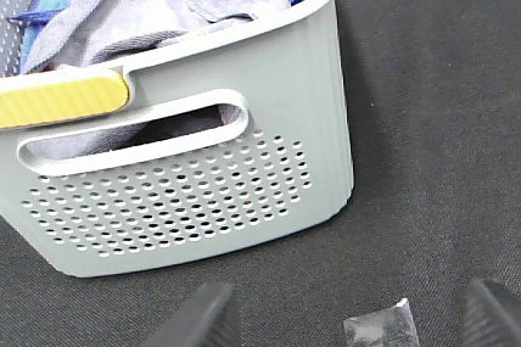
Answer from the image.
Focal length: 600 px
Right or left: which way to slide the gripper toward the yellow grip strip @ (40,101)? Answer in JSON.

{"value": "left"}

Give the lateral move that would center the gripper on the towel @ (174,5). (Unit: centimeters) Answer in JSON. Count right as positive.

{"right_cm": -14.1}

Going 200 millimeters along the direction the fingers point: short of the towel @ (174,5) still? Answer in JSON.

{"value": true}

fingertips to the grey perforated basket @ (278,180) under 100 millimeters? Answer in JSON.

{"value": false}

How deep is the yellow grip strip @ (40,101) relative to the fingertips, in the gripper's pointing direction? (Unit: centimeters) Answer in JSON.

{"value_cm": 17.1}

